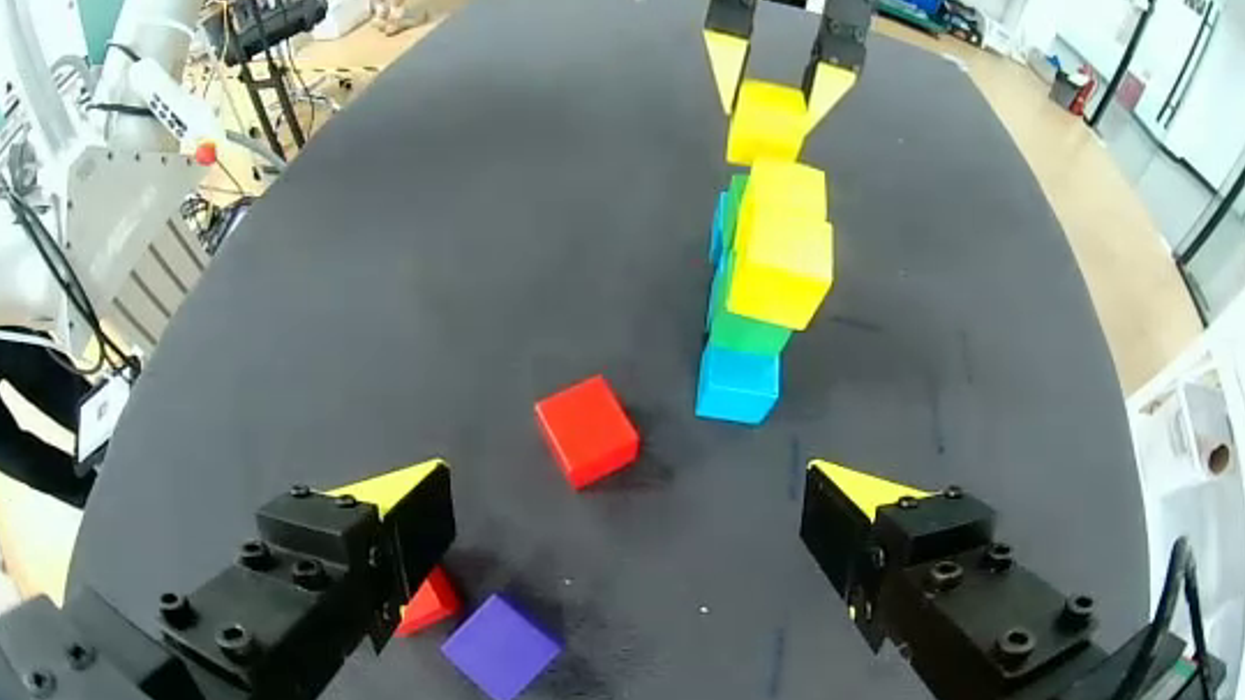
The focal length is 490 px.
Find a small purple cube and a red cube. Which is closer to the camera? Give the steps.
Small purple cube: at (500, 650), depth ≈ 12.3 cm
Red cube: at (592, 435), depth ≈ 17.5 cm
Depths: 12.3 < 17.5
Closer to the camera: small purple cube
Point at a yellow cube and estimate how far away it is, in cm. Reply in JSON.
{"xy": [772, 123], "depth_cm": 20.0}
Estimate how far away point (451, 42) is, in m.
0.431
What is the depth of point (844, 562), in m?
0.081
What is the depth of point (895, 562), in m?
0.063
